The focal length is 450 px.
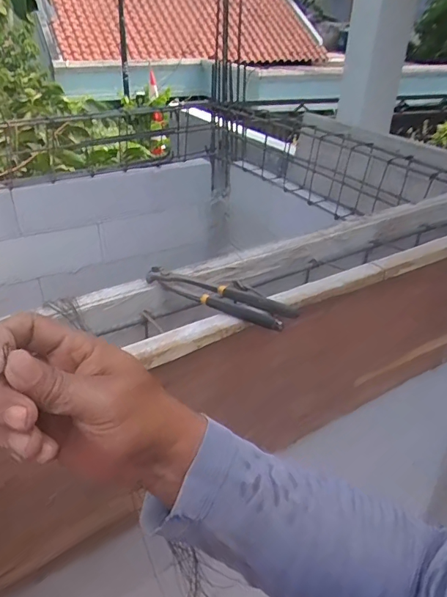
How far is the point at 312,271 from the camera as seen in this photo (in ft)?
2.456

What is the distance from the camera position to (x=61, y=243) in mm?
2007

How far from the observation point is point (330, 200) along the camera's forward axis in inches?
65.00

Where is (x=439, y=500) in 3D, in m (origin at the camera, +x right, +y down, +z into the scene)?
(0.678, 0.635, 1.404)

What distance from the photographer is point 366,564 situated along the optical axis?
12.26 inches

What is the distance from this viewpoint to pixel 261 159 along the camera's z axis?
200.0cm

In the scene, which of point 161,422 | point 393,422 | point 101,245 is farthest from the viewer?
point 101,245

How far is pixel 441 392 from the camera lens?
1.246m

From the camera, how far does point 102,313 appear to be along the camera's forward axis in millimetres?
586

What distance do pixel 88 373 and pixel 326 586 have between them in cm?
22.2

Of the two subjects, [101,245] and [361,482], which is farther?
[101,245]

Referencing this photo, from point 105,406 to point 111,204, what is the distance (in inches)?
75.13

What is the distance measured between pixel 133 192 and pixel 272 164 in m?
0.649

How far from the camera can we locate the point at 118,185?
2.028m

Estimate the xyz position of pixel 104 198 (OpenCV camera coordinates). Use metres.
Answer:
(-0.539, -0.453, 2.024)

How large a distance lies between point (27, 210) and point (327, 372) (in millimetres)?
1475

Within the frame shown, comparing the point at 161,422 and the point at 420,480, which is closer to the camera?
the point at 161,422

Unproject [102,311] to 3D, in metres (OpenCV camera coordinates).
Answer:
(-0.159, 0.017, 0.587)

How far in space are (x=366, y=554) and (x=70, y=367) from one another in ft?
0.796

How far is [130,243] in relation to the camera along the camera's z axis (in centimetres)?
217.5

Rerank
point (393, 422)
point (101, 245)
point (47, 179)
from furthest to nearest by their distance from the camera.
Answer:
1. point (101, 245)
2. point (47, 179)
3. point (393, 422)

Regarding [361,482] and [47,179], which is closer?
[361,482]

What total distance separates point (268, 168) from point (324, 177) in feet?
1.237
